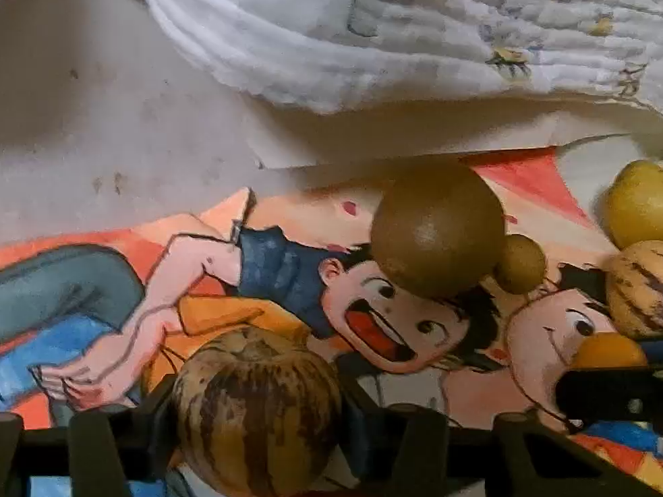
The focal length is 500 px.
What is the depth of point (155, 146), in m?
0.20
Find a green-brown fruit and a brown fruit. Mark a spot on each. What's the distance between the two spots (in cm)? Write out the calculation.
Green-brown fruit: at (521, 268), depth ≈ 20.4 cm
Brown fruit: at (438, 222), depth ≈ 18.9 cm
Gap in the image plane ≈ 5.1 cm
Depth gap = 20.4 − 18.9 = 1.5 cm
Straight-line distance = √(gap in the image plane² + depth gap²) = √(5.1² + 1.5²) = 5.3 cm
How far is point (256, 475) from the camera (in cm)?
11.7
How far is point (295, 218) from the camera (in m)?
0.23
